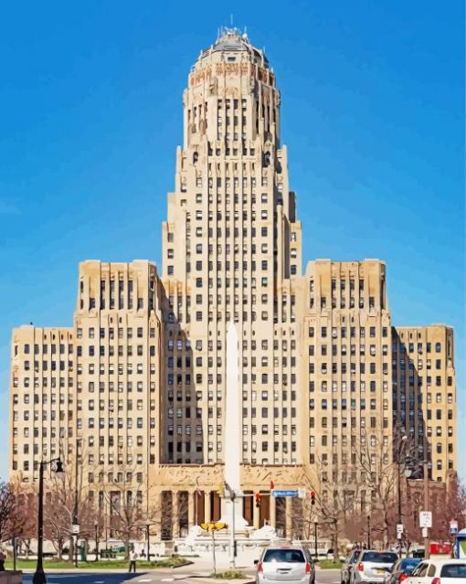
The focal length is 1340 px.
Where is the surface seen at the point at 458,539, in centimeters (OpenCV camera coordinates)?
(1082, 1189, 6425)

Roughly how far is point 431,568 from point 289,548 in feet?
37.9

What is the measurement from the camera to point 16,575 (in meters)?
52.5

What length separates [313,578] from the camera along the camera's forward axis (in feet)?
165

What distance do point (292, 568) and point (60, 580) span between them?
27.3 meters

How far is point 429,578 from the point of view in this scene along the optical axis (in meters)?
38.6

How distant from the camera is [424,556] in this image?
7094 cm

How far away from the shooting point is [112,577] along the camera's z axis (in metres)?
79.2

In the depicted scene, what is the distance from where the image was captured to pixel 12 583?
2021 inches

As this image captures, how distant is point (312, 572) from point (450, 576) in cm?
1235

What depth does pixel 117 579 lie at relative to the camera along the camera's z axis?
7381 centimetres

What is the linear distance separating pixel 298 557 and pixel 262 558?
1.34 meters

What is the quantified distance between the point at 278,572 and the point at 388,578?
498 centimetres

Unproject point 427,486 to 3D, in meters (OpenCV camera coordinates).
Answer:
(9.69, 9.71, 66.75)

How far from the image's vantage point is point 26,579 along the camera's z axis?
70438 millimetres

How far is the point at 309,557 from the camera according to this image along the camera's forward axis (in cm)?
5059

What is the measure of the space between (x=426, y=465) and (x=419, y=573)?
27.9 meters

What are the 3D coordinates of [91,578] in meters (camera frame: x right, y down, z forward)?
(-8.13, 16.51, 77.00)
